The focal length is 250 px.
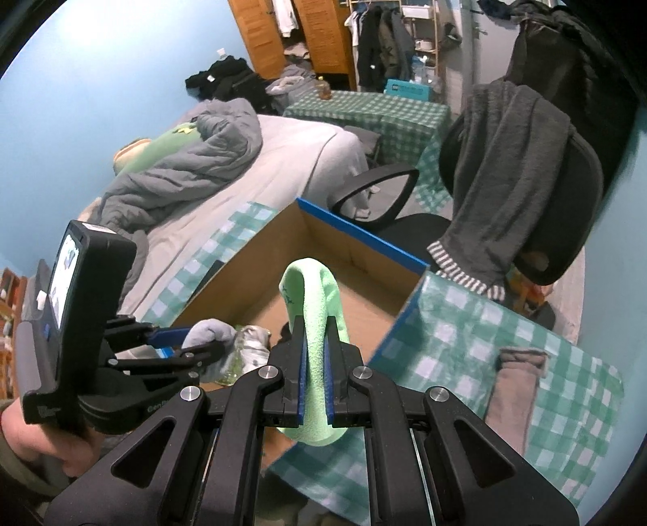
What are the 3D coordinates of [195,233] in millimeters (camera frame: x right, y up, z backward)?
(-479, 119, -939)

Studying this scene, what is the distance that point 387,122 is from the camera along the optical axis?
126.9cm

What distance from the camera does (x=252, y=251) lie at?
35.8 centimetres

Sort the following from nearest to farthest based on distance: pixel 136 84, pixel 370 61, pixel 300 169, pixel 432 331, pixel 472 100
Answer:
pixel 432 331, pixel 472 100, pixel 300 169, pixel 136 84, pixel 370 61

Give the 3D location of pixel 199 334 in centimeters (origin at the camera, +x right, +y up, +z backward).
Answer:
(-9.6, -6.2, -19.1)

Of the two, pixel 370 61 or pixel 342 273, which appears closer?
pixel 342 273

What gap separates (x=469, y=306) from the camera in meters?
0.322

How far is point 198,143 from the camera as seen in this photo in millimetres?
1034

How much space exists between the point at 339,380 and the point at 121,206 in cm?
124.8

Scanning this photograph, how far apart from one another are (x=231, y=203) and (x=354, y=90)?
176.4cm

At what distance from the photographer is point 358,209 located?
52.68 inches

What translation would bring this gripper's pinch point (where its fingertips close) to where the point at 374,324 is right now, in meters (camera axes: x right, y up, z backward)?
(0.088, -0.054, -0.218)

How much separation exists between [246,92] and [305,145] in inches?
37.95

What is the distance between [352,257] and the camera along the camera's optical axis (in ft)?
1.266

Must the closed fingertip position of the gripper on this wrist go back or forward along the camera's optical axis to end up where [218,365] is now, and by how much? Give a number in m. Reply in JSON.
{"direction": "forward", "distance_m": 0.084}

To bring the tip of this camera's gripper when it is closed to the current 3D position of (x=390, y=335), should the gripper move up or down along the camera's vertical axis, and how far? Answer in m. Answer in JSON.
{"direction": "down", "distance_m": 0.047}

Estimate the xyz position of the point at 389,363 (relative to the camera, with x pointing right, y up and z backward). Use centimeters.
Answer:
(10.5, -13.9, -31.4)

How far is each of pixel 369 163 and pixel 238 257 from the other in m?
1.262

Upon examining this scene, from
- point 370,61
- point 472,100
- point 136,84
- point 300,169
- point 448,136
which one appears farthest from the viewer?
point 370,61

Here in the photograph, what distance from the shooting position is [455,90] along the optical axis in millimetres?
1573

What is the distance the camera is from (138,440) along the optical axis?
0.138 feet

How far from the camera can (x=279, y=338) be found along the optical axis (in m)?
0.370

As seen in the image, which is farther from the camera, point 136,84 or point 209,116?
point 136,84

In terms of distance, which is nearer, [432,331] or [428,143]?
[432,331]

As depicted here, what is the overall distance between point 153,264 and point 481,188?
1.185 metres

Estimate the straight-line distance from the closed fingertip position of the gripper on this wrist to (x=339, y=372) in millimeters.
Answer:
49

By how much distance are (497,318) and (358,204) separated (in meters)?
1.096
